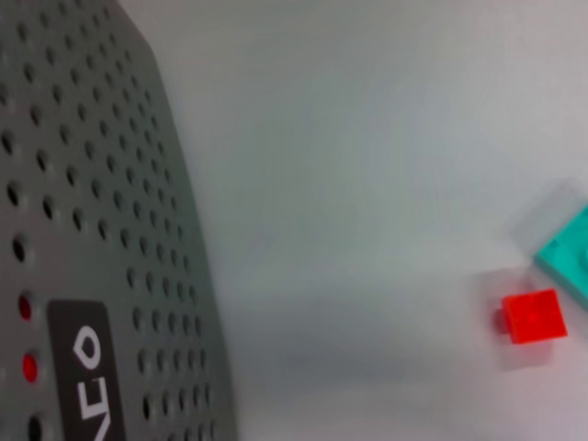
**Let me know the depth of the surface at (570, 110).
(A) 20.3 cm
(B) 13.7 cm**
(A)

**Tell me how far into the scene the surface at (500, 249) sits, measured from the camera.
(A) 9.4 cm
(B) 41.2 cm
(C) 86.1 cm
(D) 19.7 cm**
(D)

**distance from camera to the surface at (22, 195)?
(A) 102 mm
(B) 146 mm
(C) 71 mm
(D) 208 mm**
(A)

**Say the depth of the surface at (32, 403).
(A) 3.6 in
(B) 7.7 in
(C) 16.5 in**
(A)

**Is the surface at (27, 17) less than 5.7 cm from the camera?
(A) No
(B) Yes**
(A)

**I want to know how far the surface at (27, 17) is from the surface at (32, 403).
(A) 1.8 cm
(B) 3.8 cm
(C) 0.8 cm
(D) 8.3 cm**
(D)

